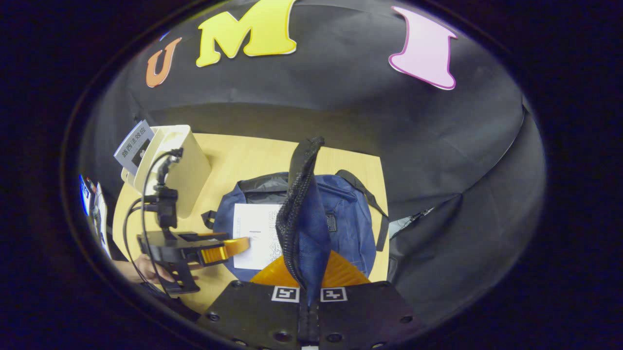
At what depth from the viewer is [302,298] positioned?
0.218ft

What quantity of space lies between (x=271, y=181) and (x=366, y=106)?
345mm

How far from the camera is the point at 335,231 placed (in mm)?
377

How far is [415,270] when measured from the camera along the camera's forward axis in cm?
70.4

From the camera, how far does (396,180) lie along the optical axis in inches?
24.41

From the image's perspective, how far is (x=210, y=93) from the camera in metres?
0.367

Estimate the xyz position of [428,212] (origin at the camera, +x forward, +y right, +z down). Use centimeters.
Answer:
(85.8, 81.6, 17.3)

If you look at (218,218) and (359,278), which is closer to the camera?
(359,278)

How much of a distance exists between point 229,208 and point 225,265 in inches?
6.84

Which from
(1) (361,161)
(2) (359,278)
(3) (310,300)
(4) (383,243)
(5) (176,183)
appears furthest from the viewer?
(1) (361,161)

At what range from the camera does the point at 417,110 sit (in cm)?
30.9

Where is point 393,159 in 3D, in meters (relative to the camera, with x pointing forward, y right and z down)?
(0.534, 0.320, -0.133)

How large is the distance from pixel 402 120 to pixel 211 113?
25.16 inches

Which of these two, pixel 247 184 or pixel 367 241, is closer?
pixel 367 241

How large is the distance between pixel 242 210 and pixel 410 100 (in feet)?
1.757

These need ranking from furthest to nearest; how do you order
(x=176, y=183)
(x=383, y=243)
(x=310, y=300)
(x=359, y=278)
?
(x=383, y=243) > (x=176, y=183) > (x=359, y=278) > (x=310, y=300)

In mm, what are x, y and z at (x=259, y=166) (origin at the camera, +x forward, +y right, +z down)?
(518, -161, -89)

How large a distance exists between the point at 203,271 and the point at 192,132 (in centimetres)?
67.2

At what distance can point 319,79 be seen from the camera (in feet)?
0.994

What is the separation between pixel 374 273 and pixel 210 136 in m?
0.843

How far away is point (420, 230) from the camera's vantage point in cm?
85.5

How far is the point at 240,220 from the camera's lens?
1.174ft

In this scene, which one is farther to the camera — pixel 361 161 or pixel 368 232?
pixel 361 161
